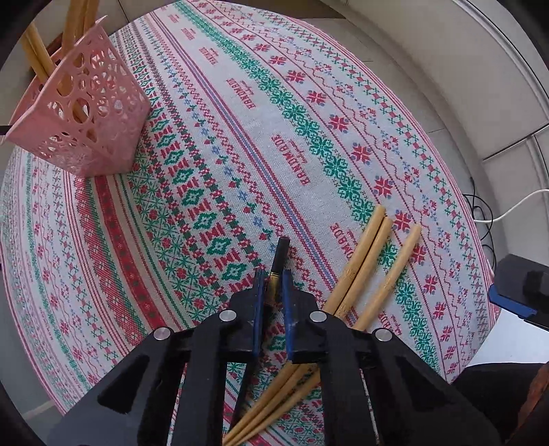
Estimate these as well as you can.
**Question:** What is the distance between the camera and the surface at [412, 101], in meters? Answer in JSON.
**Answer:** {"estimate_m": 0.477}

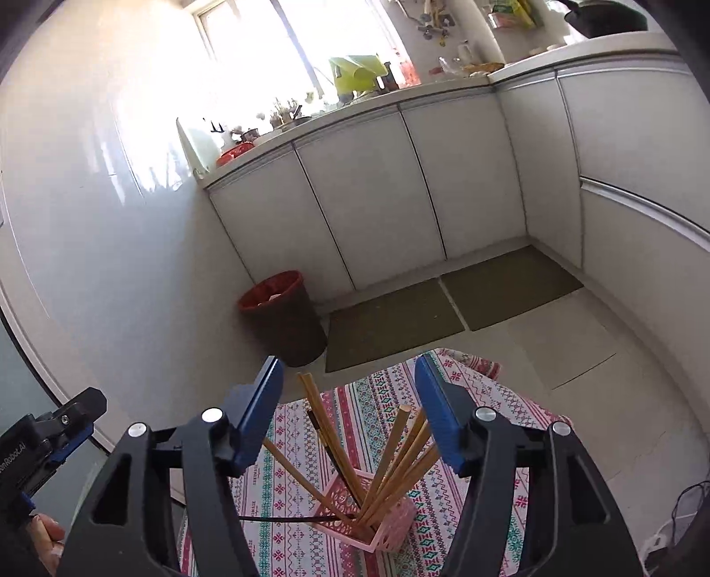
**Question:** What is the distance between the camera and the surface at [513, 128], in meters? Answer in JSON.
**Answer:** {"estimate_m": 0.758}

